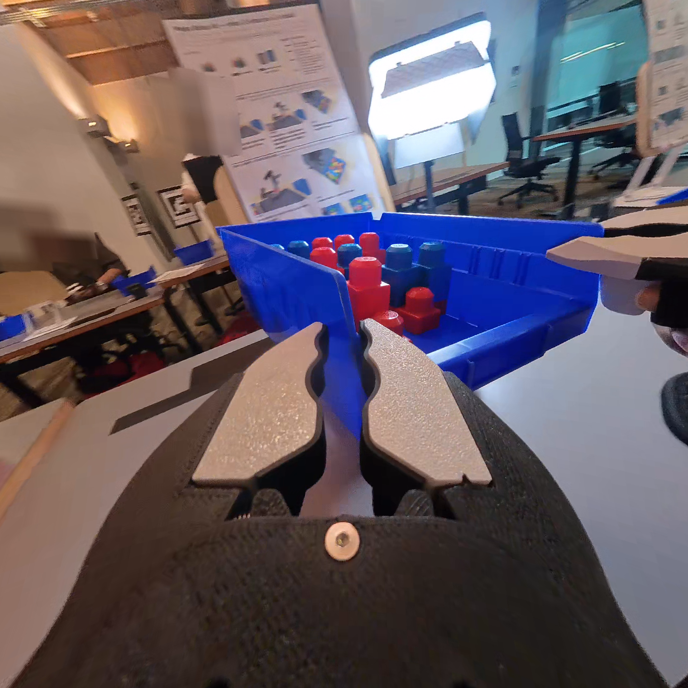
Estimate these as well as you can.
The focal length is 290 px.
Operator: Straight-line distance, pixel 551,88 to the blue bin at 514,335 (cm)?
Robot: approx. 681 centimetres
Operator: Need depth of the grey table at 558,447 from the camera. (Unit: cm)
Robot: approx. 32 centimetres
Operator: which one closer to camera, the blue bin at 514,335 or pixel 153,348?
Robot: the blue bin at 514,335
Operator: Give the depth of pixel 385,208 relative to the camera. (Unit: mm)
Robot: approx. 637 millimetres
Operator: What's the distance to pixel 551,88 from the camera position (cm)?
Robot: approx. 460 centimetres
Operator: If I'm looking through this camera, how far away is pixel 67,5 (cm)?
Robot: approx. 288 centimetres
